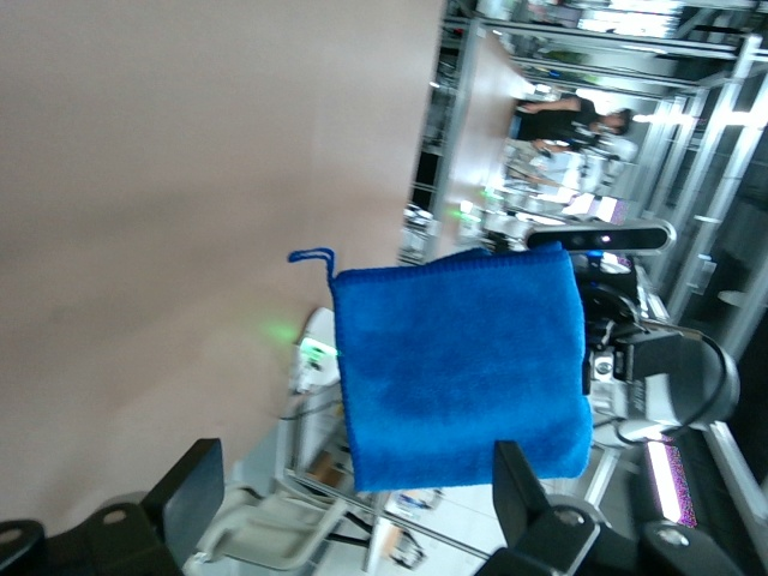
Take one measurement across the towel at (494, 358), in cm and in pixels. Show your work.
Actual size ≈ 11.7 cm
Edge pixels: (340, 370), (584, 352)
Apparent size = √((584 - 340)² + (370 - 352)²) = 245 px
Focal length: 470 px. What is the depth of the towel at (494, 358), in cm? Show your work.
Depth = focal length · actual size / apparent size = 470 · 11.7 / 245 = 22.4 cm
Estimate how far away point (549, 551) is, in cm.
9.4
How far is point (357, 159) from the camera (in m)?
1.16
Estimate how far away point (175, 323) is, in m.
0.70
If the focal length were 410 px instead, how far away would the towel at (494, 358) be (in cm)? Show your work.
Depth = focal length · actual size / apparent size = 410 · 11.7 / 245 = 19.6 cm
